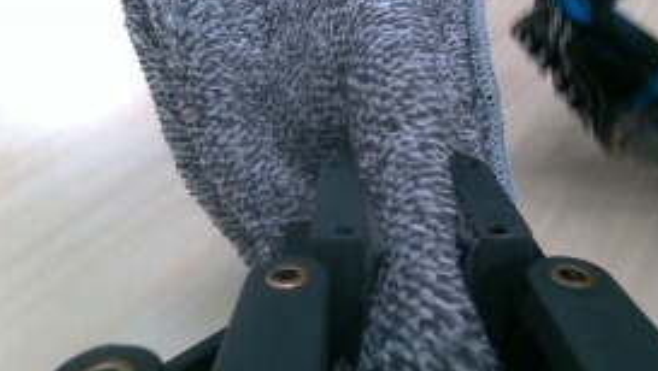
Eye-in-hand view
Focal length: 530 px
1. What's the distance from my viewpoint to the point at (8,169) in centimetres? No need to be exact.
22
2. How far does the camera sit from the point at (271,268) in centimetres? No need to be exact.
7
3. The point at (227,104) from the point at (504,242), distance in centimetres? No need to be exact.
6
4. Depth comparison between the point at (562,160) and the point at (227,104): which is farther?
point at (562,160)
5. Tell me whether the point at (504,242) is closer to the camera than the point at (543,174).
Yes.
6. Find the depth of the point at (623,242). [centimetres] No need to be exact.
24
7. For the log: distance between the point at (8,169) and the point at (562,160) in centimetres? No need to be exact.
26
